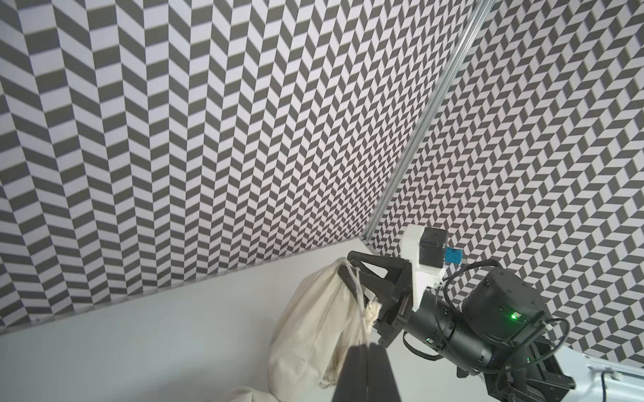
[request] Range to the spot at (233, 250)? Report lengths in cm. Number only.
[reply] 66
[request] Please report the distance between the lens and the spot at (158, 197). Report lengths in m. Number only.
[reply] 0.47
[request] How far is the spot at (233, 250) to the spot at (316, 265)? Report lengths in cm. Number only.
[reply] 28
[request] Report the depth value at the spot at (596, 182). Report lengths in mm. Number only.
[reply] 516
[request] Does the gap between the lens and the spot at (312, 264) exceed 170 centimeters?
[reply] no
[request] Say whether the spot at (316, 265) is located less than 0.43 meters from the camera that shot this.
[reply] no
